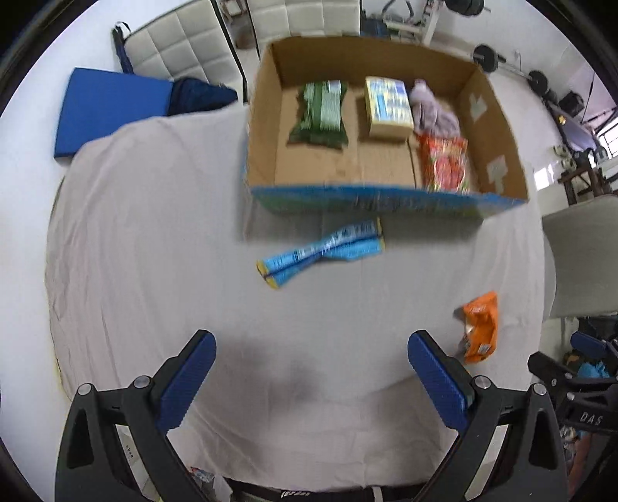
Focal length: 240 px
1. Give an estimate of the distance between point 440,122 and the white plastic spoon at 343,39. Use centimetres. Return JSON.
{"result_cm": null}
2. At which pixel can you see the blue packet, and how far away, in centimetres? Return JSON.
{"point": [320, 253], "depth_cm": 30.1}
3. Find the cloth-covered counter and give the pixel. Return JSON.
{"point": [154, 270]}
